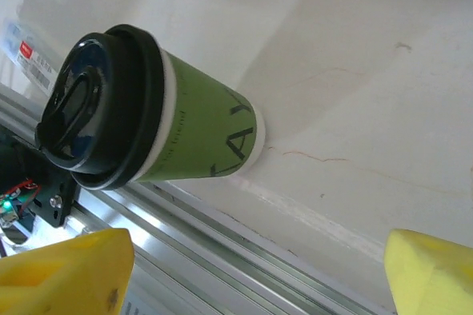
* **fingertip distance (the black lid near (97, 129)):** 87 mm
